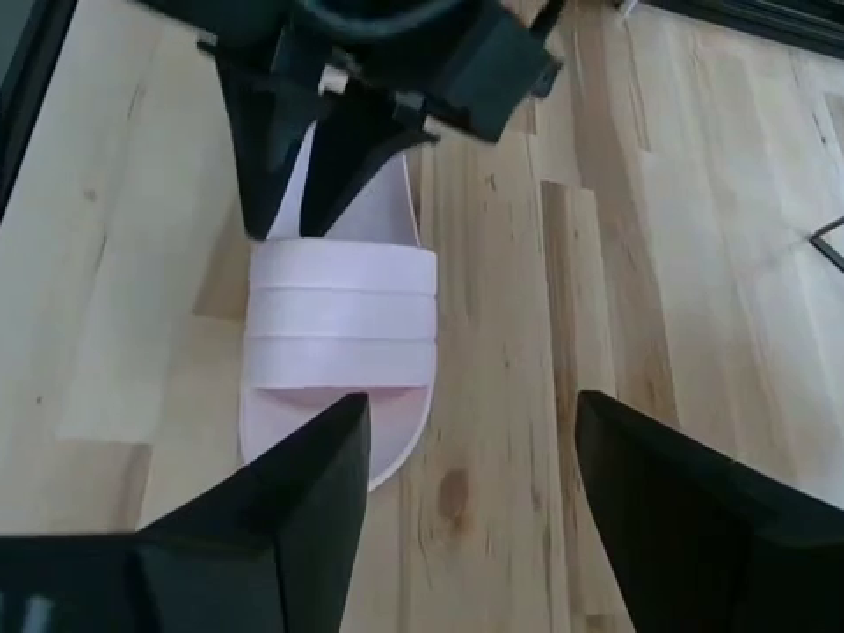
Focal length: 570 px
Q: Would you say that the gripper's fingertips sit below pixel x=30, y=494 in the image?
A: No.
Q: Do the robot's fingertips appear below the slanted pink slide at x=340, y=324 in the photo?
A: Yes.
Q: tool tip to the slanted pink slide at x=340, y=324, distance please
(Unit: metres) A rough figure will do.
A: Around 0.17 m.
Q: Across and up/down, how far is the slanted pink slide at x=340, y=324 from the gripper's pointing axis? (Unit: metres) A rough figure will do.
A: Left 0.05 m / down 0.04 m.
